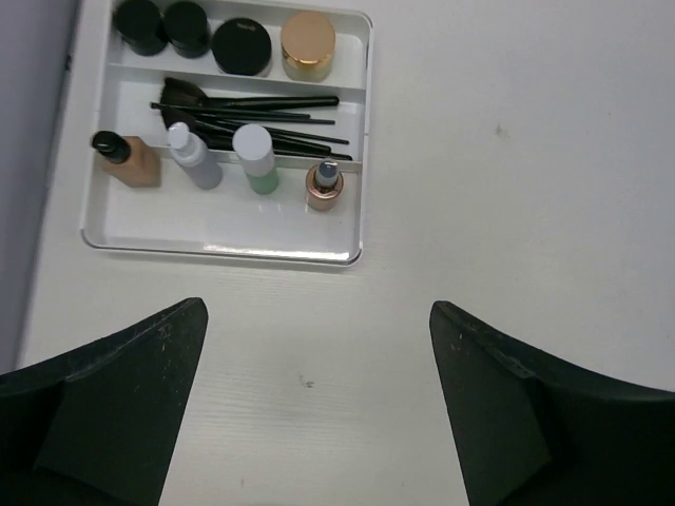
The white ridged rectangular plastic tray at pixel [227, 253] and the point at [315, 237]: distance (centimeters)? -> 9.3 centimeters
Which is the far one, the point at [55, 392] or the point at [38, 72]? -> The point at [38, 72]
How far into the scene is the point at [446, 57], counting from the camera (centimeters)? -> 47.5 centimeters
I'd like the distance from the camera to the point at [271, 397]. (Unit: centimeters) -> 42.3 centimeters
